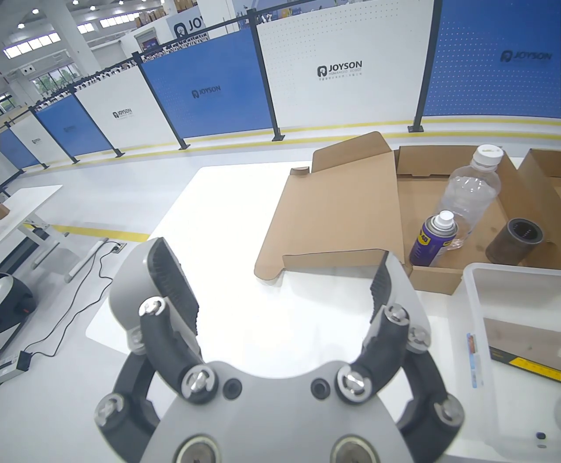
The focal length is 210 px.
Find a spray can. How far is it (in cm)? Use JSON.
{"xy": [439, 229], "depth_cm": 28.5}
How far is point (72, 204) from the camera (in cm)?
275.6
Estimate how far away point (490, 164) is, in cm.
24.1
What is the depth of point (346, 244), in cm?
37.1
